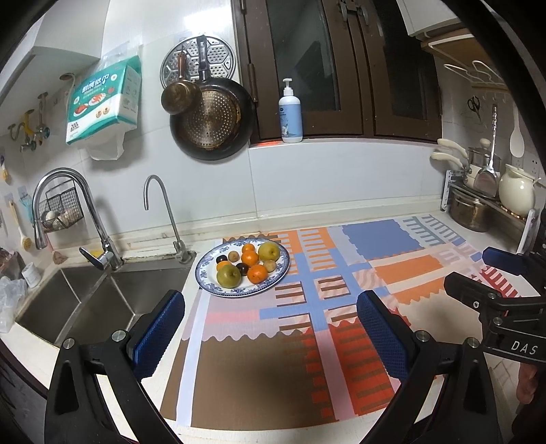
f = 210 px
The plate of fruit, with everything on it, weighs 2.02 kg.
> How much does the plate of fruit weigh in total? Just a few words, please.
2.02 kg
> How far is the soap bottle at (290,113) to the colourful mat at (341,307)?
~479 mm
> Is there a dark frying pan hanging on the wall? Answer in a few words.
Yes, there is.
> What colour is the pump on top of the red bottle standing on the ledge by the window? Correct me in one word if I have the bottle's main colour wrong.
Blue
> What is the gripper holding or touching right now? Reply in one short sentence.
The grippers aren't holding or touching anything.
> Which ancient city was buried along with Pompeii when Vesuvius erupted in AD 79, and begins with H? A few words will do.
Herculaneum
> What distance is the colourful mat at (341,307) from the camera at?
~336 mm
